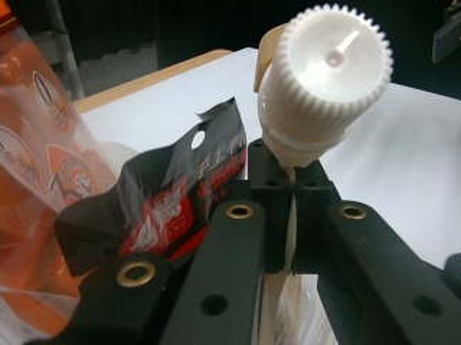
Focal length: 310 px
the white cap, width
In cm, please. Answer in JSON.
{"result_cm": 2.5}
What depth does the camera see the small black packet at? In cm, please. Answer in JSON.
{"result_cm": 11.8}
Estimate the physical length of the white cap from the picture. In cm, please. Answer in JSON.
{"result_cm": 4.1}
